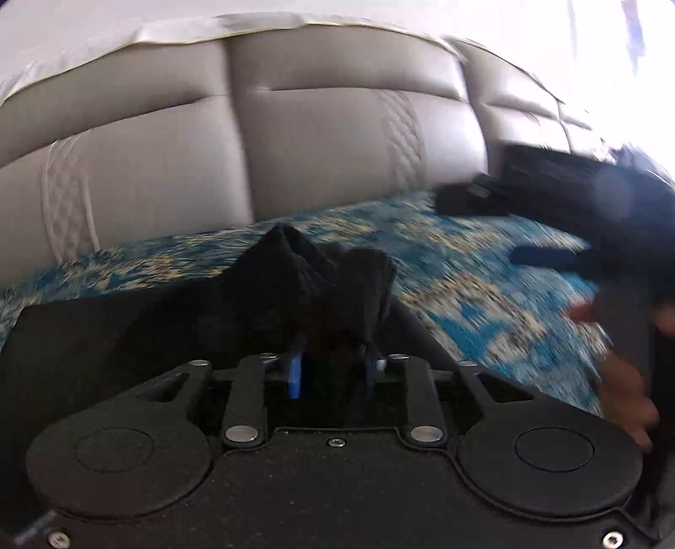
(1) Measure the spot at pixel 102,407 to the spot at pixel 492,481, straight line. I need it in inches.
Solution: 3.5
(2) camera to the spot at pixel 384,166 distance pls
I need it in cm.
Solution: 60.4
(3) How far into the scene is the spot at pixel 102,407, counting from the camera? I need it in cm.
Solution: 5.7
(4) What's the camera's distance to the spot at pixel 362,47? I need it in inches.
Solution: 22.7
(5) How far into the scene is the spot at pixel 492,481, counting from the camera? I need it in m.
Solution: 0.043
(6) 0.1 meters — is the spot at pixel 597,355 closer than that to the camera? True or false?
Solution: false
